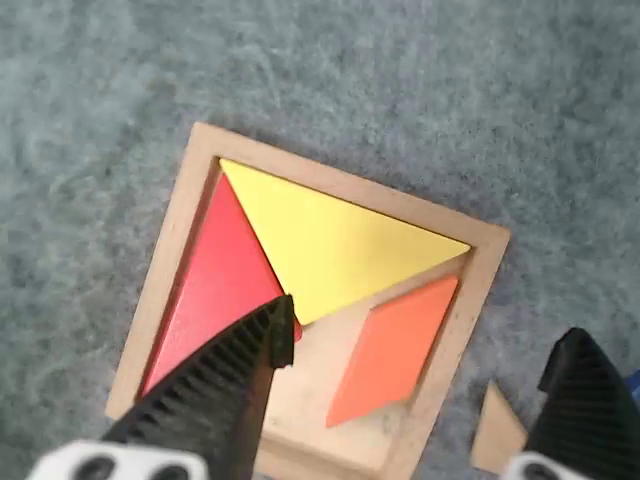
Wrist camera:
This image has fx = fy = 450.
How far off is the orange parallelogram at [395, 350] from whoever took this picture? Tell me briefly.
I'd estimate 172 millimetres.
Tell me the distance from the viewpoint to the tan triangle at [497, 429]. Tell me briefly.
About 177 millimetres from the camera.
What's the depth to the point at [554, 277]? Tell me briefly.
176 millimetres, roughly.
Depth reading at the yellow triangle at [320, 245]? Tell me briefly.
I'd say 167 millimetres.
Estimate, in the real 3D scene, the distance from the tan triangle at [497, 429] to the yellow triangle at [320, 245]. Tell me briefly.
Roughly 100 millimetres.
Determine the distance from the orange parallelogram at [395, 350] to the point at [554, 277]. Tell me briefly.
About 68 millimetres, straight-line.
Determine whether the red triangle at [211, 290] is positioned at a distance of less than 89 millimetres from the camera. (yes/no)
no
